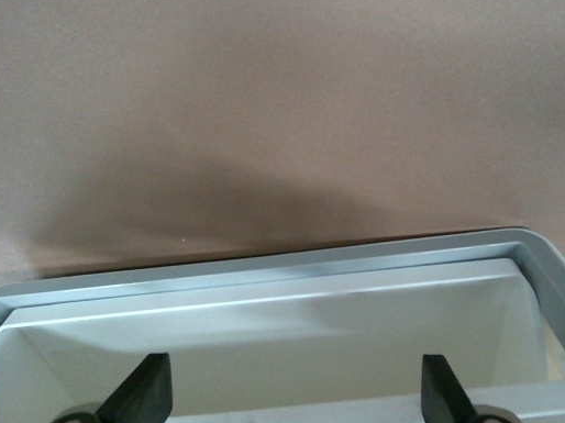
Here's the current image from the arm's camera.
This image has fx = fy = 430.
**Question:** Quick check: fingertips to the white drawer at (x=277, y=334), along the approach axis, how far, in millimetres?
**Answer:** ~47 millimetres

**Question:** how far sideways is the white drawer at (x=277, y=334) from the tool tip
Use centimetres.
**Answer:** 1.2 centimetres to the left

